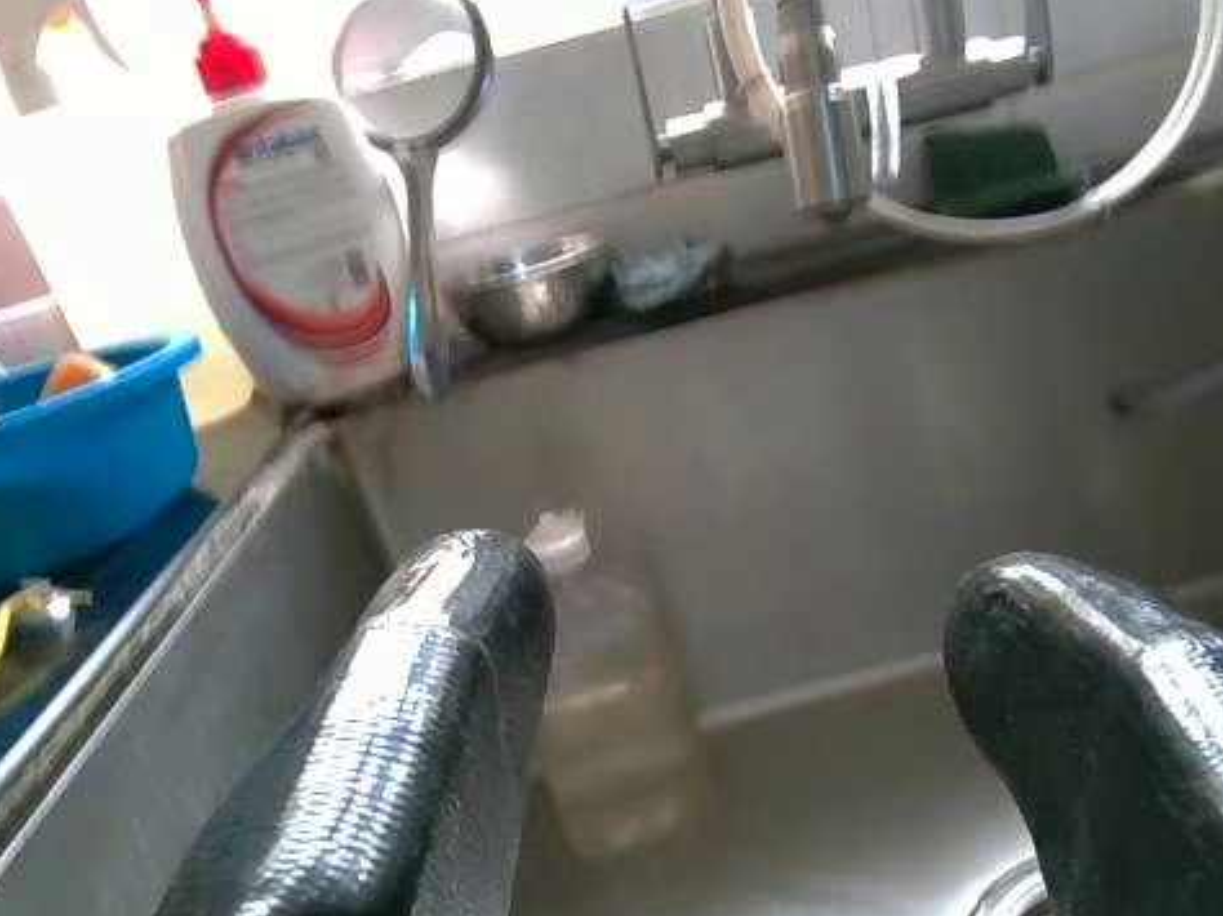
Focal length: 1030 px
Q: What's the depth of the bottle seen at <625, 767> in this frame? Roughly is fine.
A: Roughly 51 centimeters from the viewpoint.
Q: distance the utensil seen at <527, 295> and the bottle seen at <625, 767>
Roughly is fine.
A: Looks like 23 centimeters.
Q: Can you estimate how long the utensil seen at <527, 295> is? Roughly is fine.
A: close to 7 centimeters
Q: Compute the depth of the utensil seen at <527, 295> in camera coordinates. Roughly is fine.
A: Depth: 49 centimeters.
